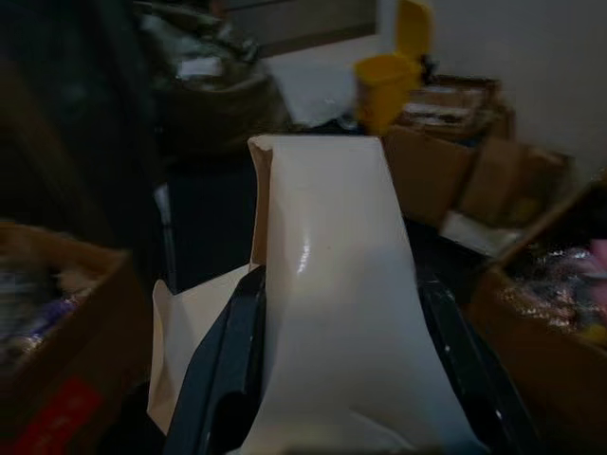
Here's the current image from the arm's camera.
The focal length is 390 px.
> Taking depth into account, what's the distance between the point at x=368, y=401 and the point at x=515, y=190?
94.9 cm
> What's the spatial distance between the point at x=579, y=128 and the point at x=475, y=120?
22.2 cm
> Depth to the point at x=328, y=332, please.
6.9 cm
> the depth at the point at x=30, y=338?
38.9 cm
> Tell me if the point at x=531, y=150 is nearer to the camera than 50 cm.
No
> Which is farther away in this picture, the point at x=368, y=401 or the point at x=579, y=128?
The point at x=579, y=128
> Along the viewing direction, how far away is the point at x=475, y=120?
94.3 cm
